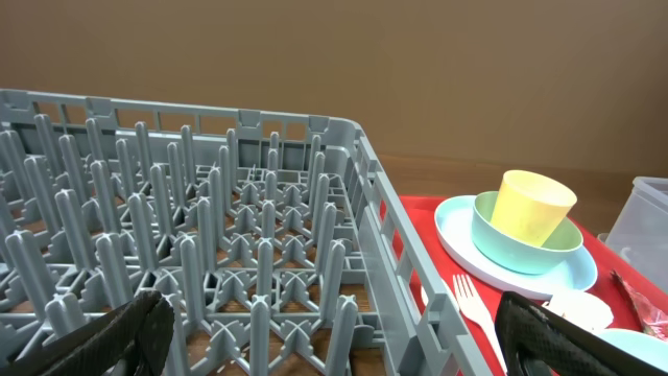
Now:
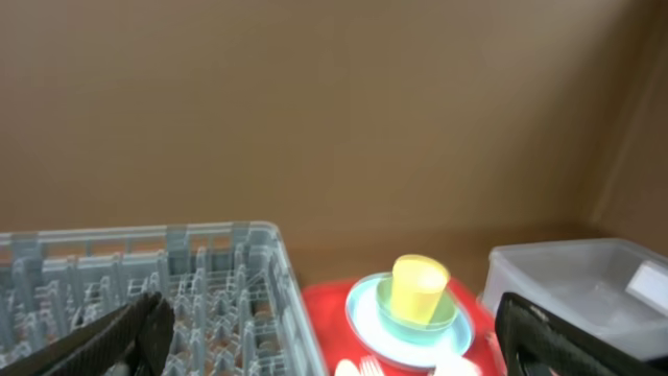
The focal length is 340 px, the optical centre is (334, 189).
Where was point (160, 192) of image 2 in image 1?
[233, 77]
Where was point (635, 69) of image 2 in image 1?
out of view
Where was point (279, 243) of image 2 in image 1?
[362, 138]
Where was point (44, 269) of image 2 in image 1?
[116, 136]
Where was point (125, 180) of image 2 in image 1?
[198, 58]
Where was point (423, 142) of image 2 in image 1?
[545, 47]
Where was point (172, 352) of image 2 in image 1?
[238, 233]
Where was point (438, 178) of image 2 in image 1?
[555, 97]
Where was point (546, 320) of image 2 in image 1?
on the gripper
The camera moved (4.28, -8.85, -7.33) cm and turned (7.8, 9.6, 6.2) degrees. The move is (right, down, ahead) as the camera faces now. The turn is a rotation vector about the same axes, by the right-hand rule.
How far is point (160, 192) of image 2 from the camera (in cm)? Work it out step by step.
Match in image 1: (233, 77)
Lens distortion: small
Without the rotation = (233, 77) rotated by (-7.8, -9.6, -6.2) degrees = (162, 135)
Disparity in y = 135 - 192 = -57 px
Pixels from centre = 135 - 189 = -54 px
Depth = (focal length * move down - pixels from centre * move ahead) / disparity = (340 * (-8.85) - (-54) * (-7.33)) / (-57) = (-3009 - 395.82) / (-57) = -3404.82 / (-57) = 59.7 cm
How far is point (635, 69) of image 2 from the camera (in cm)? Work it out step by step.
Match in image 1: out of view, so can't triangulate
Estimated depth: about 78.9 cm
